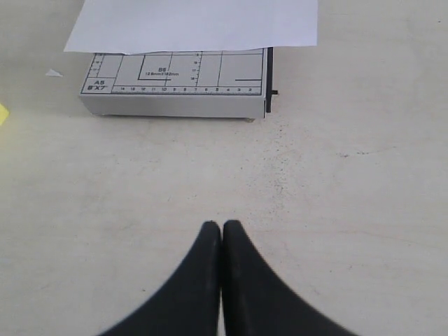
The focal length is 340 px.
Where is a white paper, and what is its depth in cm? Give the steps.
Location: (110, 26)
Edge pixels: (74, 26), (316, 26)
Span in the image = 316 - 74 = 242 px
Actual span ≈ 25.6 cm
Distance = focal length × actual span / span in the image = 340 × 25.6 / 242 = 36.0 cm
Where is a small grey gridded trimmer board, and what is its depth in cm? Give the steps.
Location: (208, 84)
Edge pixels: (176, 52), (176, 115)
Span in the image = 115 - 52 = 63 px
Actual span ≈ 6.2 cm
Distance = focal length × actual span / span in the image = 340 × 6.2 / 63 = 33.5 cm
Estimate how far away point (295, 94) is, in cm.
34.9
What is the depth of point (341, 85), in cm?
34.7
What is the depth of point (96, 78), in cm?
33.7
